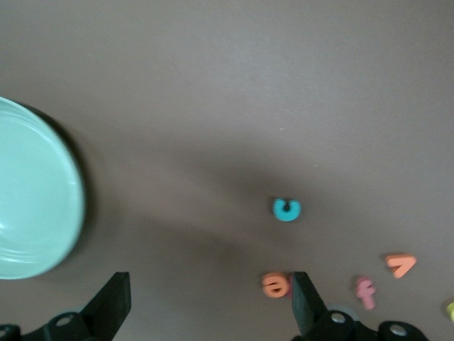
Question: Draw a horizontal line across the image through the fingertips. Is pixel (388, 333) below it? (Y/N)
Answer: Y

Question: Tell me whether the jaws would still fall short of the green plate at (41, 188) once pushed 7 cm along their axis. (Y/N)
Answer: Y

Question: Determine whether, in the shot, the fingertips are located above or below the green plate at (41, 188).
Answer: below

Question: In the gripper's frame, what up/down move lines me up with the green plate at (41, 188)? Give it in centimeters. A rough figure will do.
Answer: 3 up

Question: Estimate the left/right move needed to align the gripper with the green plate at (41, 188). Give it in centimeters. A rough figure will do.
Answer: 20 left

